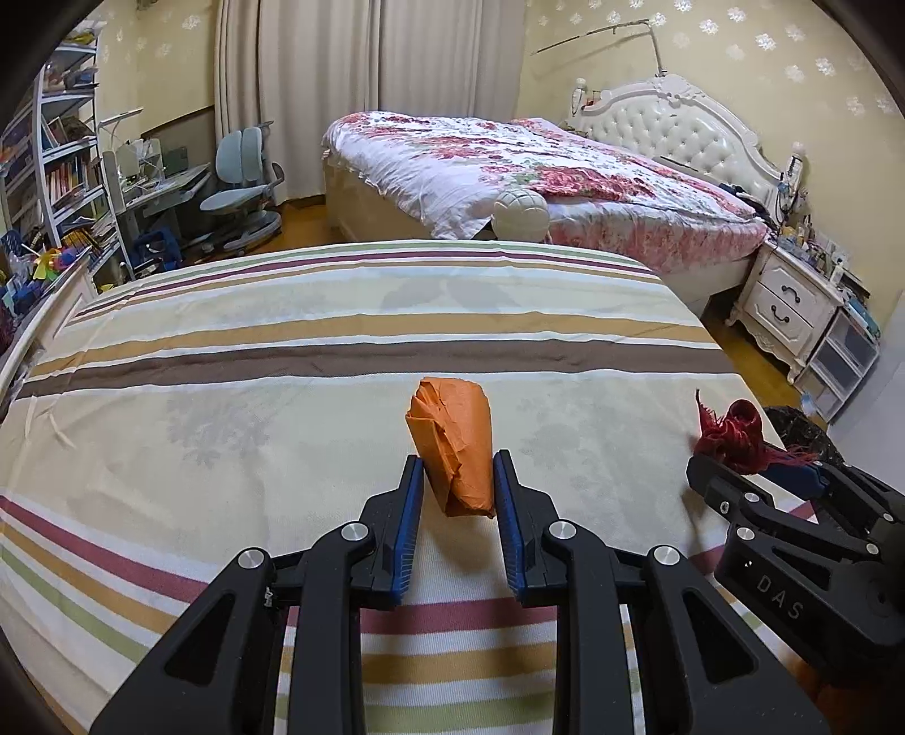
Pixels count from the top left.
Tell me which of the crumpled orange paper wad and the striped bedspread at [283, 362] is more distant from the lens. the striped bedspread
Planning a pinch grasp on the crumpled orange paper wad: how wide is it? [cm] about 2.6cm
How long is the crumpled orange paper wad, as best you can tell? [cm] about 5.0cm
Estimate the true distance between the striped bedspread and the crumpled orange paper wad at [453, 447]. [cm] about 13.7cm
